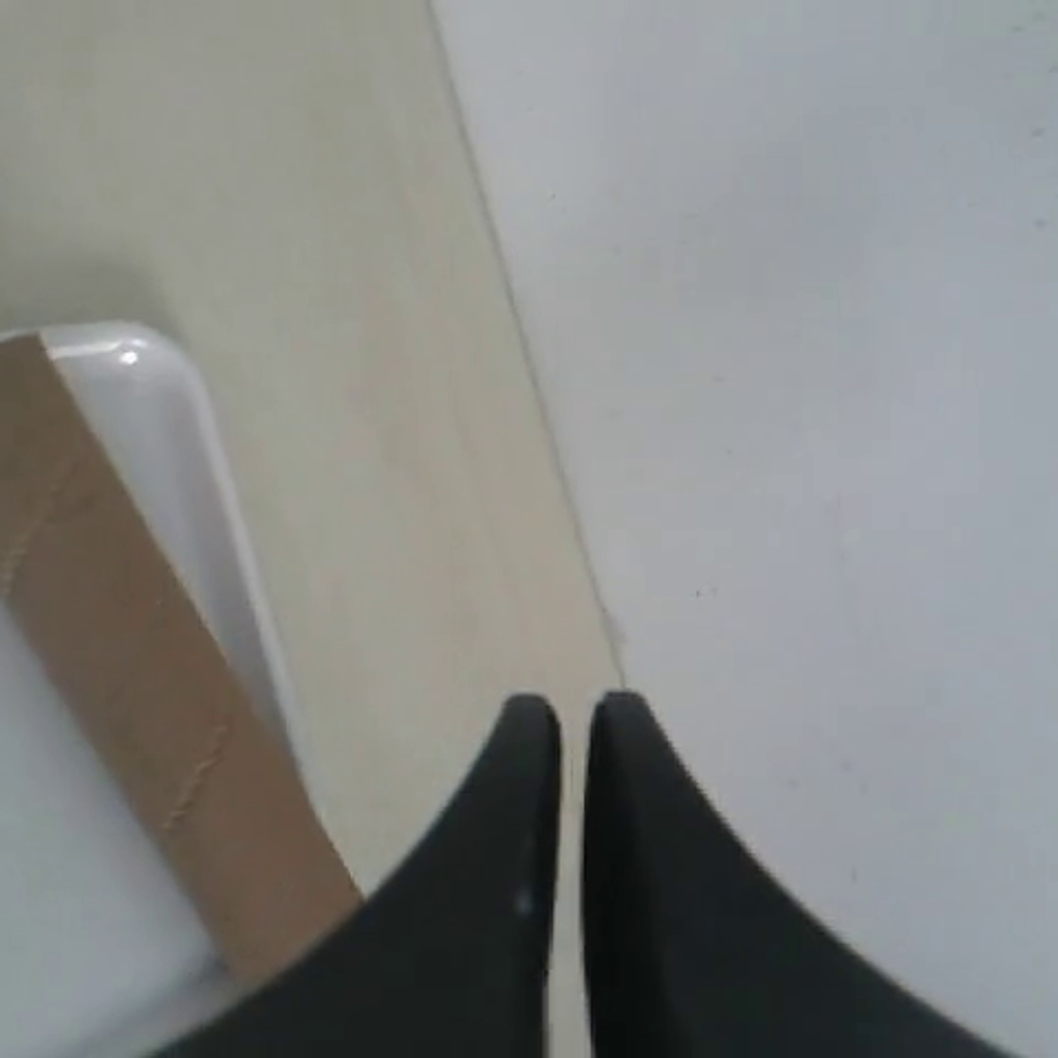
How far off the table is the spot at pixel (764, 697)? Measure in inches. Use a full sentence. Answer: Measured up from the table, the spot at pixel (764, 697) is at 3.5 in.
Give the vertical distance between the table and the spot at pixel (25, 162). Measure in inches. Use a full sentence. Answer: The spot at pixel (25, 162) is 0.0 in above the table.
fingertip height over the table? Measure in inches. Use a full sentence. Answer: The tool tip's height over the table is 12.4 in.
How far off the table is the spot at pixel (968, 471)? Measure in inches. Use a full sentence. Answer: The spot at pixel (968, 471) is 8.6 in above the table.
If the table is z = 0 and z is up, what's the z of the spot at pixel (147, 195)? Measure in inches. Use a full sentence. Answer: The spot at pixel (147, 195) is 0.0 in above the table.
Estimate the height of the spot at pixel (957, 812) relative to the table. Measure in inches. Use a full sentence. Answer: Relative to the table, the height of the spot at pixel (957, 812) is 6.7 in.
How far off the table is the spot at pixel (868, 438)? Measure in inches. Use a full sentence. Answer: The spot at pixel (868, 438) is 7.2 in above the table.
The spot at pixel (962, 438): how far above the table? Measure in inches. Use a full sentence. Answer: The spot at pixel (962, 438) is 8.7 in above the table.
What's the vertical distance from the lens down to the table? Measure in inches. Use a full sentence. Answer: The camera is 15.9 in above the table.
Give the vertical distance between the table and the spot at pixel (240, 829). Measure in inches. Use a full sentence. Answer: Relative to the table, the height of the spot at pixel (240, 829) is 1.7 in.
